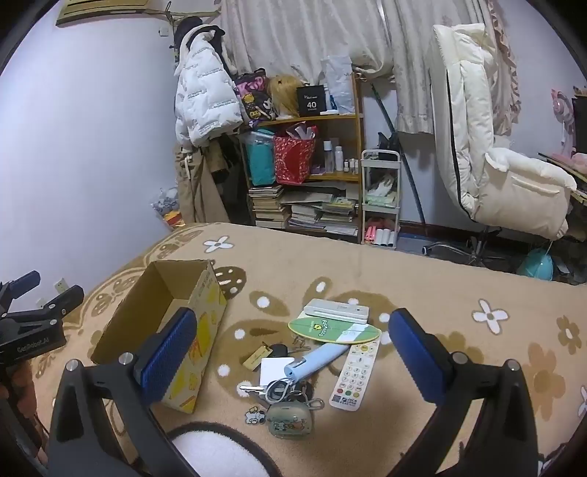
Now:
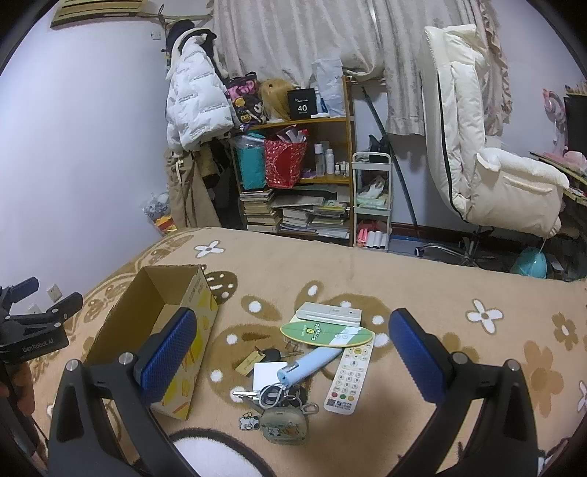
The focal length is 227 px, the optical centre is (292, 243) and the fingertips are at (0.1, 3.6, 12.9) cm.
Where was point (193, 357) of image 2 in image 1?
[201, 352]
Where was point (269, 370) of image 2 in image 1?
[276, 365]
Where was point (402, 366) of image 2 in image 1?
[403, 365]
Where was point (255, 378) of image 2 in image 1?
[262, 373]
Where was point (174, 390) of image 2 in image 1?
[181, 384]
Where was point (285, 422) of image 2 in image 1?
[291, 417]
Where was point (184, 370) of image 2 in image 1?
[192, 364]
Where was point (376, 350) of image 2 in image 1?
[383, 347]
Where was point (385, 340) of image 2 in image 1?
[389, 338]
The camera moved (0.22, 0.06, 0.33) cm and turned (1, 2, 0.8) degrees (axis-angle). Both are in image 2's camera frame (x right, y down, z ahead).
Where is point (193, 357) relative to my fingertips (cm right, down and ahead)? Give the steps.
Same point in image 1: (201, 352)
Lens distortion: too large to triangulate
Depth by eye ≈ 29.5 cm
Right of the camera ≈ -15.4 cm
Down from the camera ≈ 17.6 cm
Offset = (right, down, depth) - fingertips = (-15.4, 17.6, 29.5) - (0.1, 3.6, 12.9) = (-15.5, 14.0, 16.6) cm
Between the fingers? no
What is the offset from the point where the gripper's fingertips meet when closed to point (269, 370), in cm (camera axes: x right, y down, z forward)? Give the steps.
Same point in image 1: (276, 365)
Lens distortion: too large to triangulate
Depth by eye ≈ 28.7 cm
Right of the camera ≈ -3.3 cm
Down from the camera ≈ 18.1 cm
Offset = (right, down, depth) - fingertips = (-3.3, 18.1, 28.7) - (0.1, 3.6, 12.9) = (-3.4, 14.5, 15.8) cm
Between the fingers? no
